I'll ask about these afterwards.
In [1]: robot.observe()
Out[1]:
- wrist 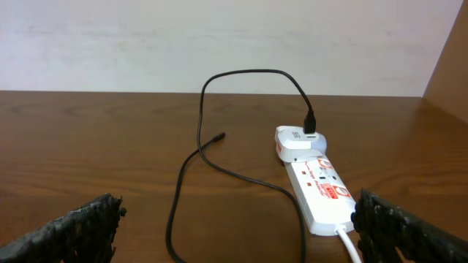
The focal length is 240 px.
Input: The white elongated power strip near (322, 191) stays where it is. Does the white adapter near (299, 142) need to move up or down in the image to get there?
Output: down
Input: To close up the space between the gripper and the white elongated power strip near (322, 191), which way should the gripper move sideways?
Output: right
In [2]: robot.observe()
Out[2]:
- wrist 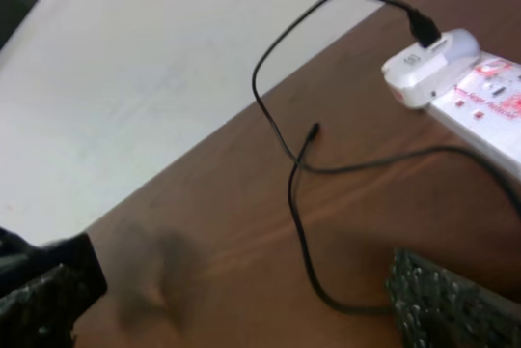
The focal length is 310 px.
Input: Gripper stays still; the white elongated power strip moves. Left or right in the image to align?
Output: left
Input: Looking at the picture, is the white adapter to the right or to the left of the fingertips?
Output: right
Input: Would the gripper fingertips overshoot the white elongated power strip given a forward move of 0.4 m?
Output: yes
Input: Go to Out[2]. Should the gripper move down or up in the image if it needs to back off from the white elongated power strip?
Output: down
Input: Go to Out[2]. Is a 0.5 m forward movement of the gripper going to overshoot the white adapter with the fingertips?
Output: yes
